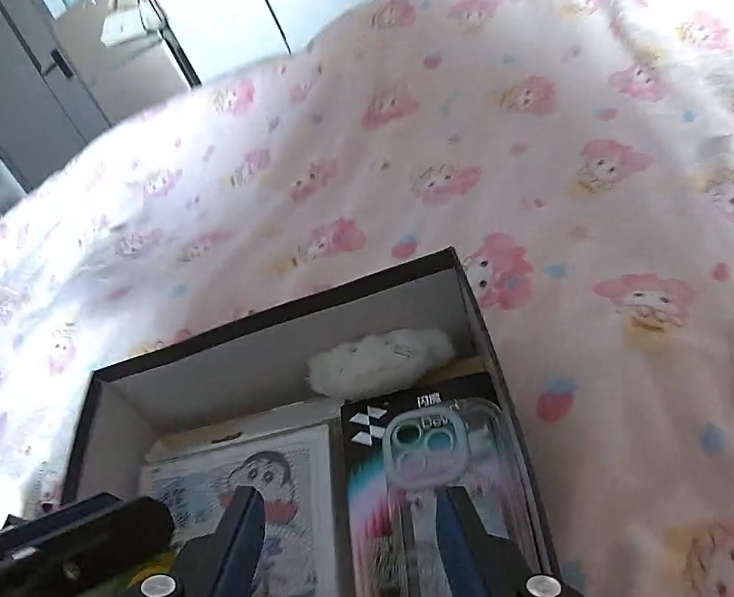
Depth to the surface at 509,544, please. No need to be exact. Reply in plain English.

The camera sees the surface at 509,544 at a depth of 9 cm.

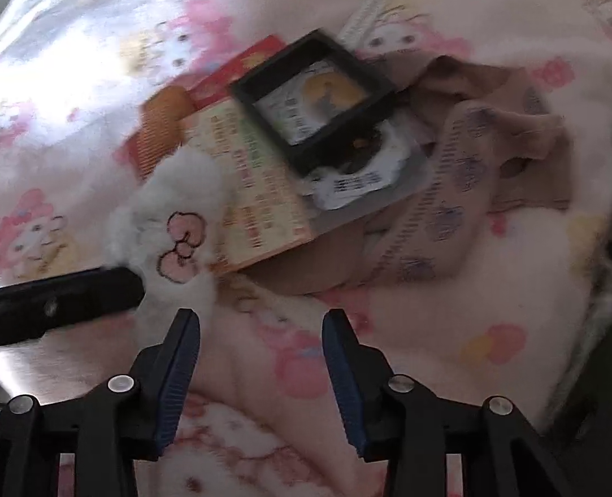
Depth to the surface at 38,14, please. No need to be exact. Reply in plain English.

The camera sees the surface at 38,14 at a depth of 26 cm.

